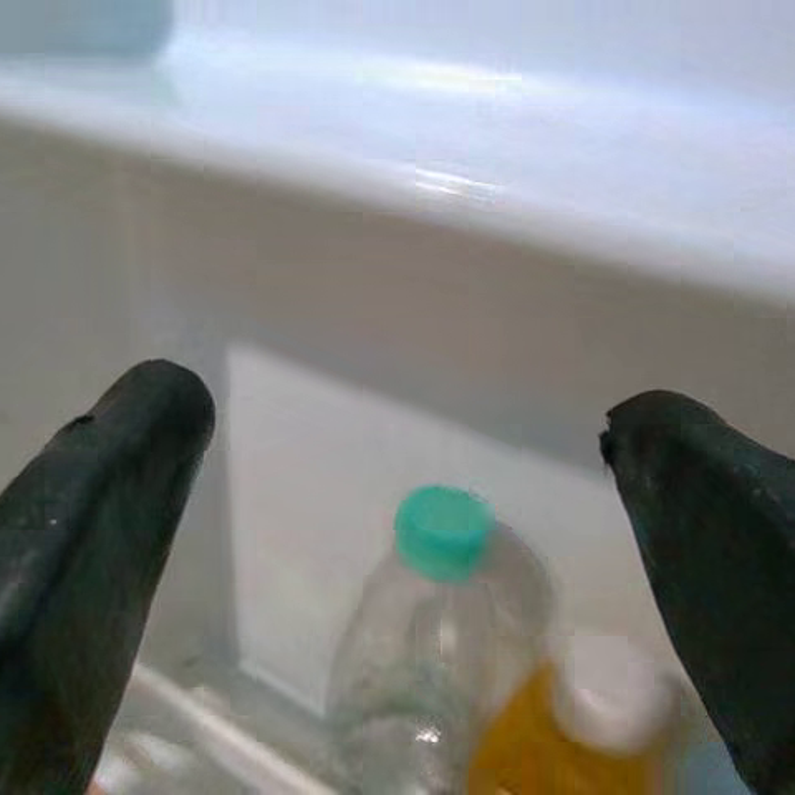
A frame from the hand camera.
Input: How much is the width of the teal cap at (441, 522)?
Output: The teal cap at (441, 522): about 1.1 inches.
Input: How far off is the white cap at (615, 699) from whoever took this picture?
Output: I'd say 6.8 inches.
Input: distance from the teal cap at (441, 522) to the yellow bottle at (585, 727)?
Output: I get 2.6 inches.
